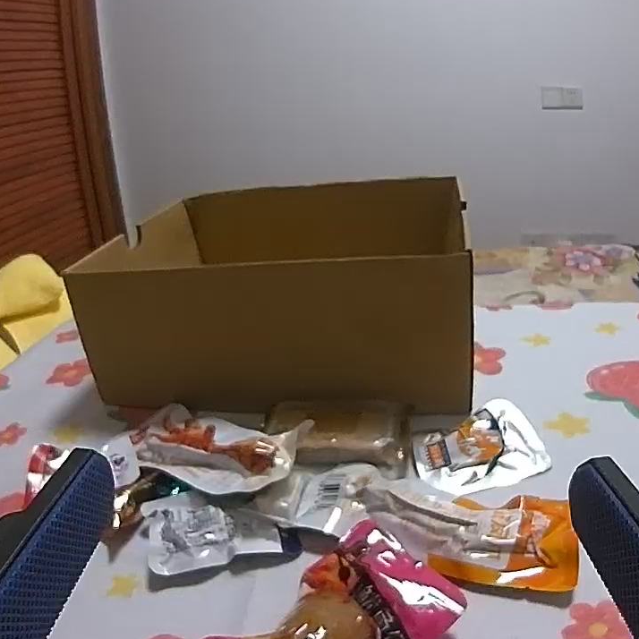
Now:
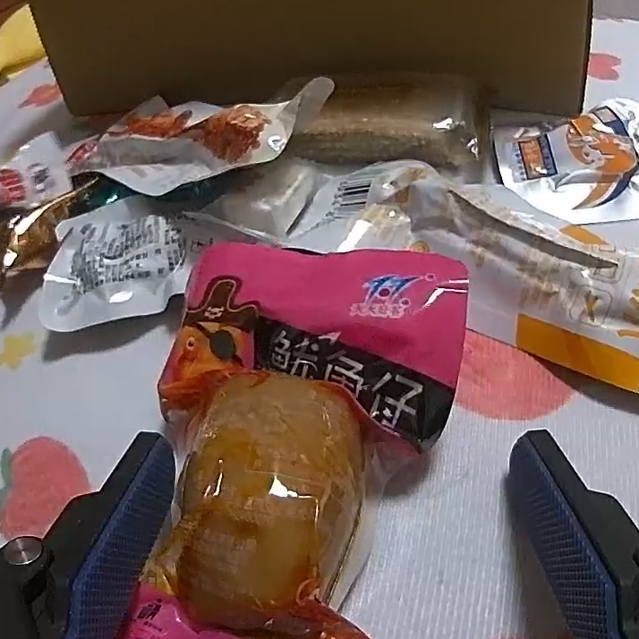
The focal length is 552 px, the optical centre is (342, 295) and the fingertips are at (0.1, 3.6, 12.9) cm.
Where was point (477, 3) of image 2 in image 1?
[398, 354]
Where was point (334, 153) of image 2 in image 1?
[313, 459]
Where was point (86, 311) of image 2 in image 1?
[179, 563]
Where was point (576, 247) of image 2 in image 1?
[457, 515]
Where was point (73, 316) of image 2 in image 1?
[170, 566]
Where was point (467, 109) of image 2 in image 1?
[395, 429]
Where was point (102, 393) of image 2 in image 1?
[192, 610]
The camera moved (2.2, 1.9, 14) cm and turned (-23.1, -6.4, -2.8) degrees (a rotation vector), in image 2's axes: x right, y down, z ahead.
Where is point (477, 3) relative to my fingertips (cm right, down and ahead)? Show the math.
Match in image 1: (398, 354)
Lens distortion: too large to triangulate
Depth by eye ≈ 20.4 cm
Right of the camera ≈ 5.7 cm
Down from the camera ≈ -12.3 cm
From the fingertips = (right, down, depth) - fingertips = (5.7, -12.3, 20.4) - (0.1, 3.6, 12.9) = (5.6, -15.9, 7.5) cm
Between the fingers? no
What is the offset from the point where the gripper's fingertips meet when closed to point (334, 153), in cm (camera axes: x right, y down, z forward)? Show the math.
Match in image 1: (313, 459)
Lens distortion: too large to triangulate
Depth by eye ≈ 21.6 cm
Right of the camera = (x - centre x) * depth / focal length = (334 - 342) * 21.6 / 552 = -0.3 cm
Down from the camera = (y - centre y) * depth / focal length = (153 - 295) * 21.6 / 552 = -5.6 cm
From the fingertips = (right, down, depth) - fingertips = (-0.3, -5.6, 21.6) - (0.1, 3.6, 12.9) = (-0.4, -9.2, 8.7) cm
Between the fingers? no
